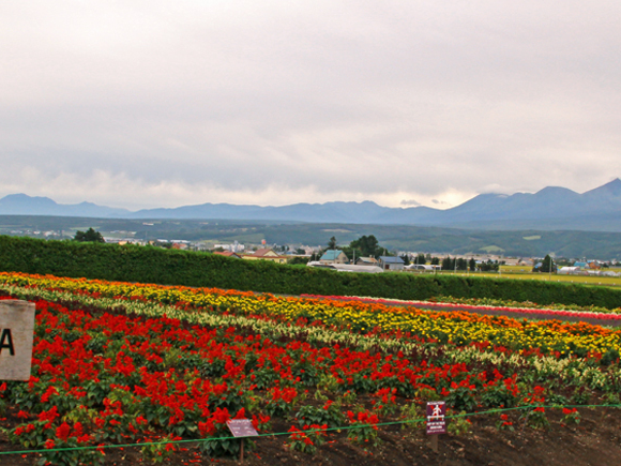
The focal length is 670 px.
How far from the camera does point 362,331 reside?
48.0ft

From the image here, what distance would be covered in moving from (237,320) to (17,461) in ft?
28.1

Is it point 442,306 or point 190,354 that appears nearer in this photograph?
point 190,354

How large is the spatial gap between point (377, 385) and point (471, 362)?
288 centimetres

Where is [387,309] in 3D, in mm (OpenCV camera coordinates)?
(2137, 2143, 19095)

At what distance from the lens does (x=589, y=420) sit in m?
9.55

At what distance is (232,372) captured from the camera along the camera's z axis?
28.5ft

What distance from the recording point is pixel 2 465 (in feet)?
19.0

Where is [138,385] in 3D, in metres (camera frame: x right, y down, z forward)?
(-2.13, 1.88, 8.24)

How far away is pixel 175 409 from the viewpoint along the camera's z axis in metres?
6.72

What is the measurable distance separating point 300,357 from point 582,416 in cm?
405

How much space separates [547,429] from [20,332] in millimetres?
6983

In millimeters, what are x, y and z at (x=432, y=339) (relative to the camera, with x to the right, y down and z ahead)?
(2471, 2171, 13933)

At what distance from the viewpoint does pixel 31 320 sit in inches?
172

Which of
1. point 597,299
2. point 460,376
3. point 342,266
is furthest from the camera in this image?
point 342,266

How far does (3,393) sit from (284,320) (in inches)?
333

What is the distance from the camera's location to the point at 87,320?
1189 cm

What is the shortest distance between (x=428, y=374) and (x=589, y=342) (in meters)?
6.72

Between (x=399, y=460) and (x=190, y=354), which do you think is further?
(x=190, y=354)

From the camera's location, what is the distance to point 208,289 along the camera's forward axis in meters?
21.9

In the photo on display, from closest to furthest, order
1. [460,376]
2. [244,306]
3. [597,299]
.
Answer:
1. [460,376]
2. [244,306]
3. [597,299]

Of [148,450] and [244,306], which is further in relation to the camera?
[244,306]

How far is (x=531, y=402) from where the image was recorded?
9139mm
